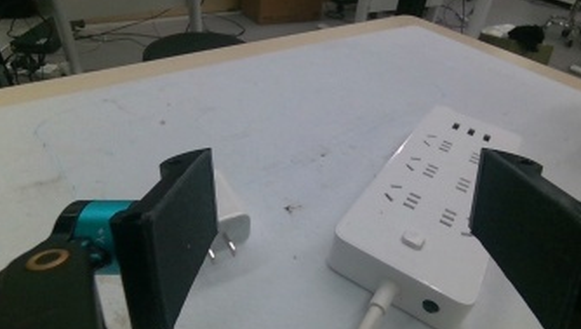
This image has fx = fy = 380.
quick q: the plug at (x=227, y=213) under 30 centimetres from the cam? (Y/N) Y.
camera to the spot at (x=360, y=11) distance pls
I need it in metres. The spot at (x=360, y=11) sits about 2.295 metres away.
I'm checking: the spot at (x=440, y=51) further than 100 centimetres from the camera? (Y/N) N.
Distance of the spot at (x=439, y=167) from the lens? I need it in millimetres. About 282 millimetres from the camera.
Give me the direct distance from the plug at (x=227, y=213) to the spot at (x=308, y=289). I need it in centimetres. My estimate is 6.7 centimetres.
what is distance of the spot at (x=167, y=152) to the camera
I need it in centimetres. Close to 31.9 centimetres.
